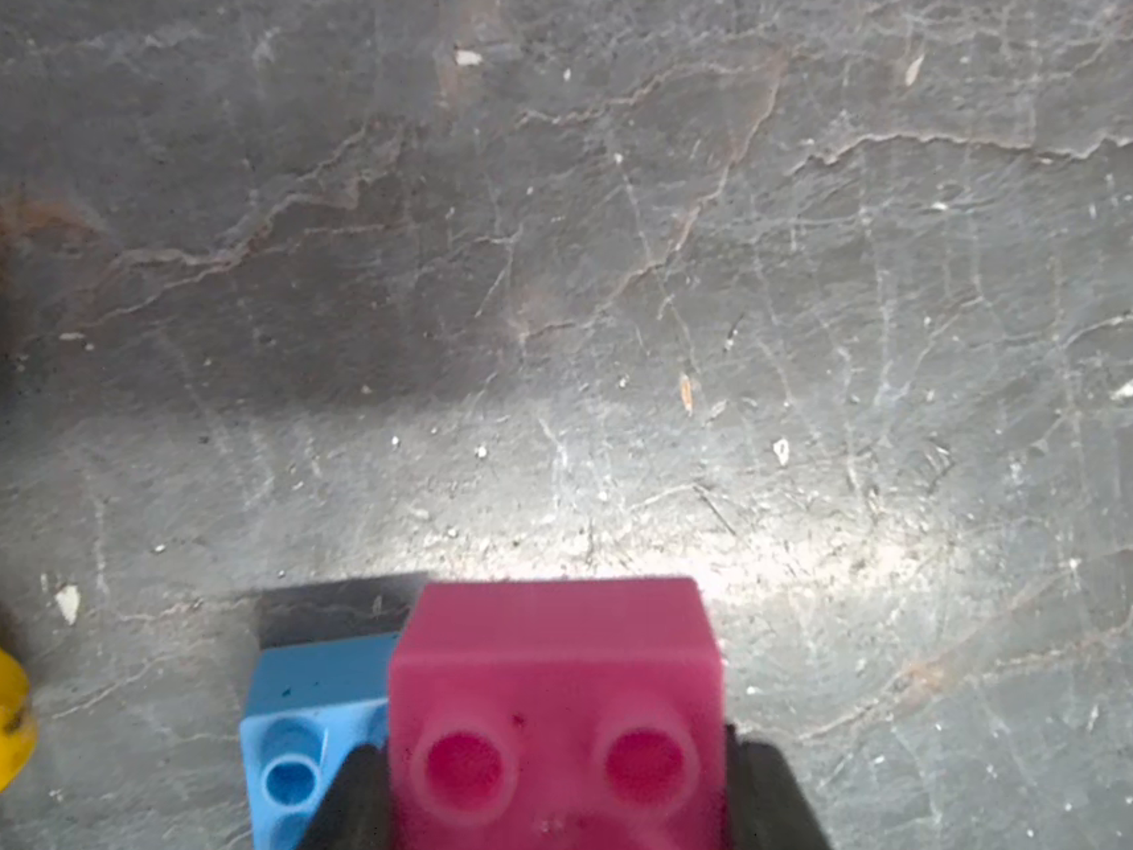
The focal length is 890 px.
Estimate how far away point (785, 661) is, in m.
0.171
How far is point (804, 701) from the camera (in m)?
0.173
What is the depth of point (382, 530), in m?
0.154
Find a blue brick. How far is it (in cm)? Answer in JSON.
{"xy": [323, 685], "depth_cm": 14.4}
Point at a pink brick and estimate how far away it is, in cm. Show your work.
Location: (553, 685)
Opposite edges: (395, 798), (723, 792)
Apparent size = √((723 − 395)² + (798 − 792)²) = 328 px
Actual size ≈ 3.1 cm
Distance = focal length × actual size ÷ apparent size = 890 × 3.1 ÷ 328 = 8.4 cm
